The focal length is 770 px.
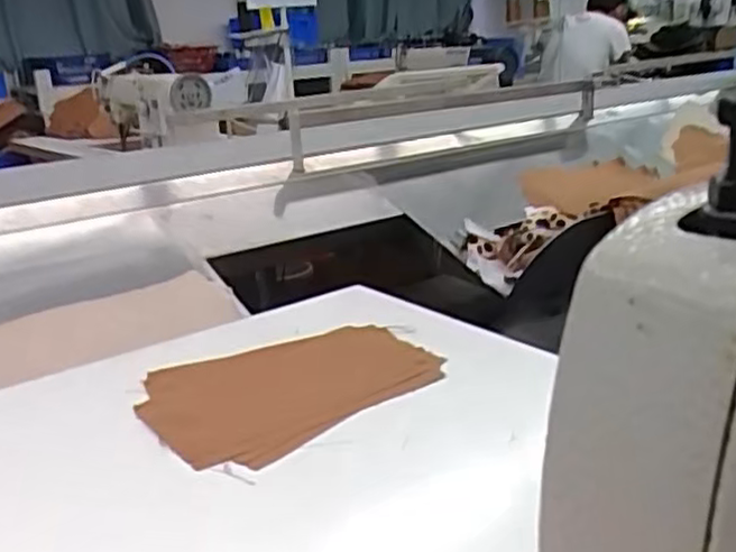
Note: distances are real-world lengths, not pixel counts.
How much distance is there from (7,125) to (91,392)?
2.14 meters

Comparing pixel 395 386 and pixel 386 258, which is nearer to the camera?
pixel 395 386

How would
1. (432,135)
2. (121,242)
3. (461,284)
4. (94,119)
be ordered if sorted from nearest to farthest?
1. (121,242)
2. (461,284)
3. (432,135)
4. (94,119)

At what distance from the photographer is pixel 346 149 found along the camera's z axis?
4.377 feet

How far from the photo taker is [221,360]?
62.4 cm

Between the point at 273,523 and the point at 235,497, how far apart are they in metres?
0.03

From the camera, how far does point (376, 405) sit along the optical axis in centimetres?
55.1

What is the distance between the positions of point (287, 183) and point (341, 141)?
208mm

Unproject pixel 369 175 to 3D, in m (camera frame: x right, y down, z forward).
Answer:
(0.003, -0.159, 1.226)

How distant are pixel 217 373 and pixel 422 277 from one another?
0.59 m

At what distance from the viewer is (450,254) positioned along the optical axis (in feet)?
3.69

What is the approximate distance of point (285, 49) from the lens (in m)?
2.17

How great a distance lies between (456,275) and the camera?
3.714ft

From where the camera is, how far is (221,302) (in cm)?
92.4

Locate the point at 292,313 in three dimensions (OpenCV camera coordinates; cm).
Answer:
(-7.2, 3.6, 72.8)

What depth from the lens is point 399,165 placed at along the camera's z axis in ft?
4.52

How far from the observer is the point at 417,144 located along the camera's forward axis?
4.631 feet

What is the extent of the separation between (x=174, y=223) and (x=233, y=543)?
0.62m

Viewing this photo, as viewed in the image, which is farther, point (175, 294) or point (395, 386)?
point (175, 294)

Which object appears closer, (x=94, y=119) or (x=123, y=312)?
(x=123, y=312)

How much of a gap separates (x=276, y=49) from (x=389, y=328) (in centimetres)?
163.3

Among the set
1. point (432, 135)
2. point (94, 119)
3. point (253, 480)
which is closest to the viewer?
point (253, 480)

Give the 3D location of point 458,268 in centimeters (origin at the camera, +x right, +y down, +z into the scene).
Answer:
(13.1, -1.1, 112.5)
